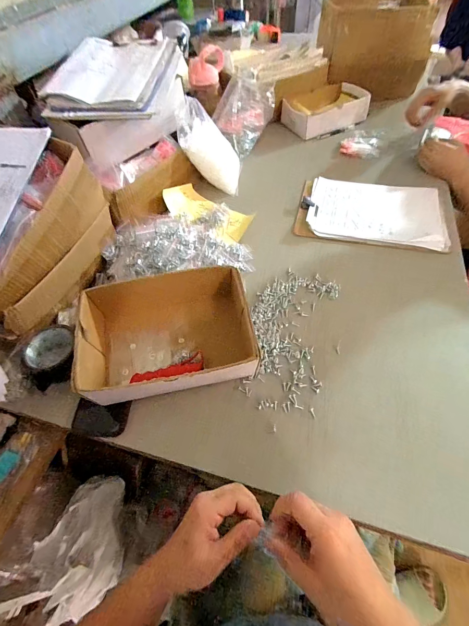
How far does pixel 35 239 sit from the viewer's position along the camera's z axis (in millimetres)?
464

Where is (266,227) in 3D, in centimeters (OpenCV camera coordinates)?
(7.6, -20.4, 70.6)

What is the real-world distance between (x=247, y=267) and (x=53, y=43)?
78.7 cm

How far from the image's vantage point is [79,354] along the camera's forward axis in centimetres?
40.9

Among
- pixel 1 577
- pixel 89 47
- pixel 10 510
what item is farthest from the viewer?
pixel 89 47

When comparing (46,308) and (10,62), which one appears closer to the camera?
(46,308)

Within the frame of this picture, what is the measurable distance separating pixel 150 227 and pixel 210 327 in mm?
293

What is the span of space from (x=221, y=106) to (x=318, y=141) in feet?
1.042

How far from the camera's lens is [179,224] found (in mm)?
636

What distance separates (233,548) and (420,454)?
0.274 meters

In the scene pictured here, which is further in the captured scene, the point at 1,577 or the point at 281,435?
the point at 1,577

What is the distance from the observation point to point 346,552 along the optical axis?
256 millimetres

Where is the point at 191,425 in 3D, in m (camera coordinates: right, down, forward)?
(-0.065, 0.171, 0.446)

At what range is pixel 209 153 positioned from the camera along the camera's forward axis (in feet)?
2.462

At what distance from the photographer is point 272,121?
104.1 cm

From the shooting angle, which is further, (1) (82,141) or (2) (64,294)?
(1) (82,141)

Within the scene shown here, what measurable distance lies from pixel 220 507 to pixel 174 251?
44.3 cm

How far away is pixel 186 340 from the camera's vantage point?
498 mm

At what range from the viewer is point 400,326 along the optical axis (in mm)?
492

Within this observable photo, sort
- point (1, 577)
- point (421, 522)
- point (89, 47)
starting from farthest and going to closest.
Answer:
1. point (89, 47)
2. point (1, 577)
3. point (421, 522)

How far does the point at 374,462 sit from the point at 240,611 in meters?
0.296

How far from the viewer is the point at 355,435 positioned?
415 mm

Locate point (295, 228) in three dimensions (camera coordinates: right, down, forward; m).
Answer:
(0.144, -0.200, 0.696)
